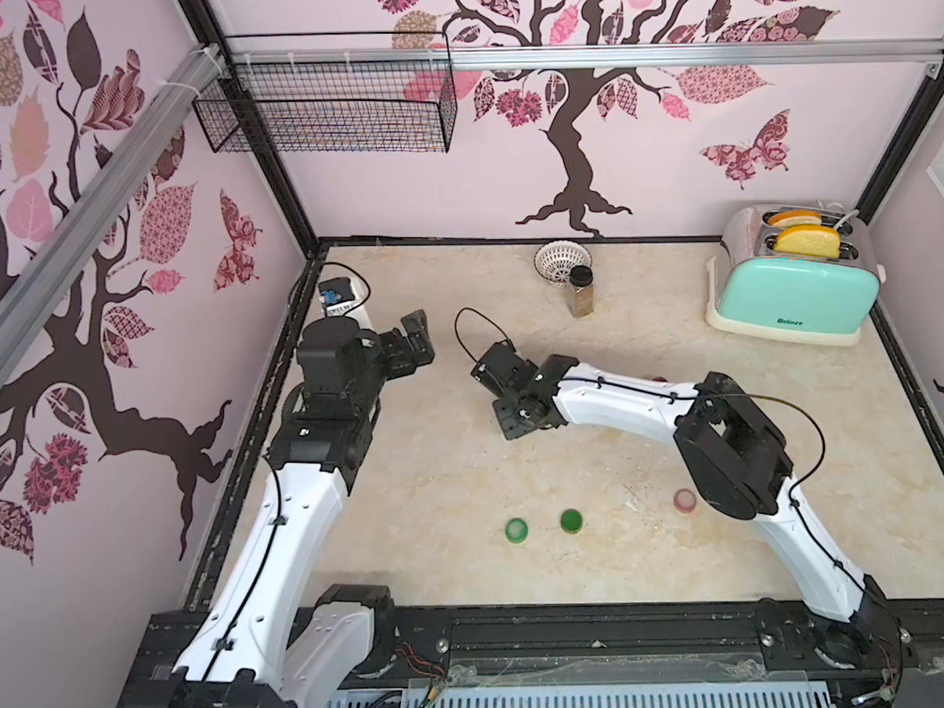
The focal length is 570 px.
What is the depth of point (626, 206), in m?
1.224
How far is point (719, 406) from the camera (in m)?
0.612
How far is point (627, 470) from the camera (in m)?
0.913
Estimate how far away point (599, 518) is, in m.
0.859
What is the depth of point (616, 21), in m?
0.920
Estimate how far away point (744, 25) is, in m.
0.927
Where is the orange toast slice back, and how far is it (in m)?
(788, 218), 0.985 m
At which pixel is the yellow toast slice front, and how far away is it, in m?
(816, 241), 0.953 m
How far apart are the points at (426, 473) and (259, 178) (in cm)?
64.9
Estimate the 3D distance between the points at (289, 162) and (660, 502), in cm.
94.3
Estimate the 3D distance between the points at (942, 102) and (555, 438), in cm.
88.3
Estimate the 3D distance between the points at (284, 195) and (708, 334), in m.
0.876
